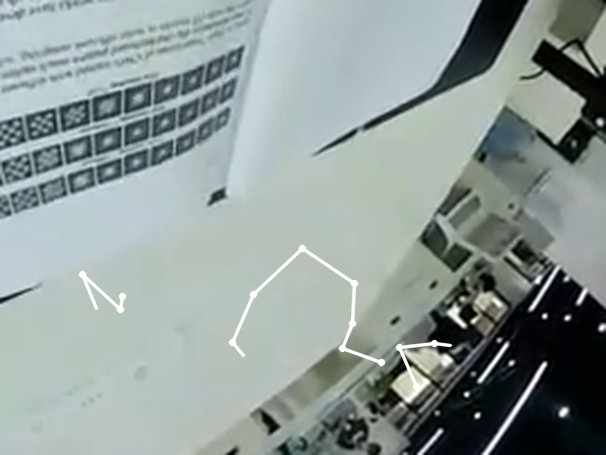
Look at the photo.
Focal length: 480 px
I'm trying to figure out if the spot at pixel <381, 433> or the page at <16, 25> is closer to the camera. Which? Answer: Looks like the page at <16, 25>.
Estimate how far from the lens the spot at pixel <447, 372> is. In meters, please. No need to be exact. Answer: Its depth is about 5.4 m.
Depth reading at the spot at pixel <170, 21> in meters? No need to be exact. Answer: Approximately 0.1 m.
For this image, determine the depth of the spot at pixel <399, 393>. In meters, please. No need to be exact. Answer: Maybe 5.5 m.
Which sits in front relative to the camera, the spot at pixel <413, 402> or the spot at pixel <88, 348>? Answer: It's the spot at pixel <88, 348>.
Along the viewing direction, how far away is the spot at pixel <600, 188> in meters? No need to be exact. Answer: Estimated at 3.7 m.
